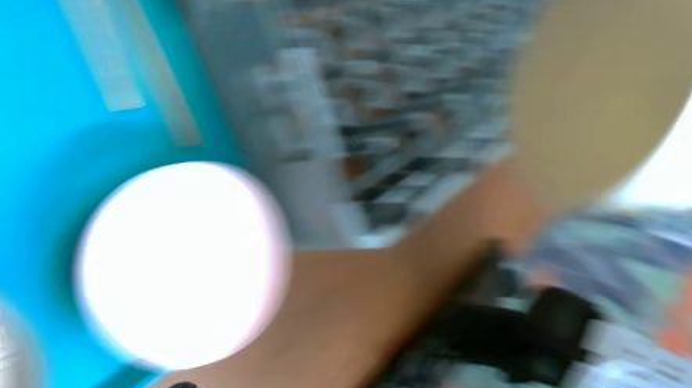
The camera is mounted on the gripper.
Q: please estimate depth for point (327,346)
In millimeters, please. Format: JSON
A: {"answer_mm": 436}
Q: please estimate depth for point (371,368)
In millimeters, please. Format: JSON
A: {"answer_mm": 472}
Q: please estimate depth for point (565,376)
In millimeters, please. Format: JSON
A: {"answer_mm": 401}
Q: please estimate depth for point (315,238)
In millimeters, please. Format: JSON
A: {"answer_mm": 357}
